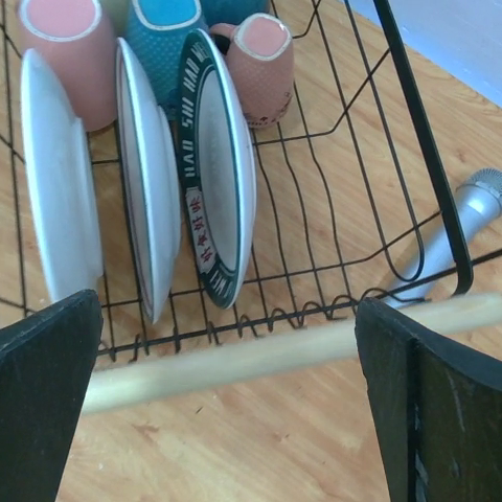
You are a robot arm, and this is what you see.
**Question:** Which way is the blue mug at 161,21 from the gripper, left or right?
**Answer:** left

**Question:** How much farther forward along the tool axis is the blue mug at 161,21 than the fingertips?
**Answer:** 10.4 in

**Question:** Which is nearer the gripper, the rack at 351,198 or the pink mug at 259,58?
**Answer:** the pink mug

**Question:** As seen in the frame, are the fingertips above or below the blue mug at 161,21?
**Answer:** below

